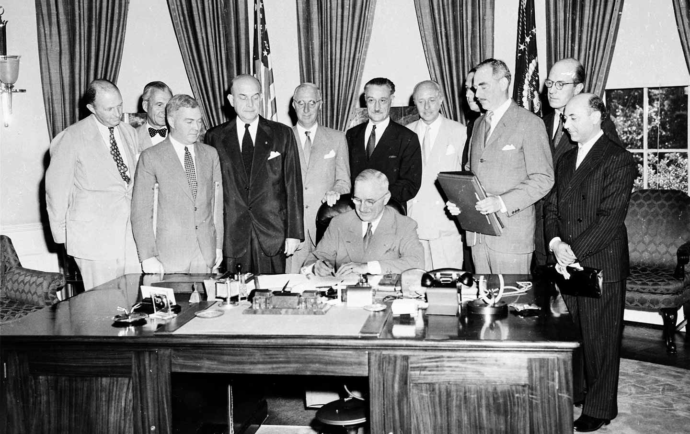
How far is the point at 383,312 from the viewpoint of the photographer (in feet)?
9.13

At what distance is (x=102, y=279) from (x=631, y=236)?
4.59 m

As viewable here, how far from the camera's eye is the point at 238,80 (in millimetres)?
4527

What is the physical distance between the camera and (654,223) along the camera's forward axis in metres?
5.69

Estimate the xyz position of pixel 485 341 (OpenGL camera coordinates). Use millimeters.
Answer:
(528, -471, -2348)

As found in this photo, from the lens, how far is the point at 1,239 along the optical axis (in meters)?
5.46

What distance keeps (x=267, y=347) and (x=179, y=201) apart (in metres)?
1.95

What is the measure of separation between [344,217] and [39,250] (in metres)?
4.58

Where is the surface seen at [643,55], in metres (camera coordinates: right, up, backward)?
(2.87, 1.55, -5.99)

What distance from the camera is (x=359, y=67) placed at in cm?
682

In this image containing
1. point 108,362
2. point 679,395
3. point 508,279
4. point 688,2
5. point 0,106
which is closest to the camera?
point 108,362

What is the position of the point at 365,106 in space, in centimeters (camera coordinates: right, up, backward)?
(23, 122, -691)

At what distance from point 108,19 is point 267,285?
5291mm

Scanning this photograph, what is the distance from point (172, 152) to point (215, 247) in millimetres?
722

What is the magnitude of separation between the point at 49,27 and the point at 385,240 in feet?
17.9

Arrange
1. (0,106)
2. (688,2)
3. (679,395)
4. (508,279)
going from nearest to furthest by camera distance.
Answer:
(508,279) < (679,395) < (688,2) < (0,106)

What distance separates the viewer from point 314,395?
3869 mm

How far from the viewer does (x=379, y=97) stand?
486 centimetres

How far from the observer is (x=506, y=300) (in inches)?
115

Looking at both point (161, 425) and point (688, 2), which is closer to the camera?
point (161, 425)

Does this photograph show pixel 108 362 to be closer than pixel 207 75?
Yes

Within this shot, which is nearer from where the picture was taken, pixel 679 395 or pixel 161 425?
pixel 161 425

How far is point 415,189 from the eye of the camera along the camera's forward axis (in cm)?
468
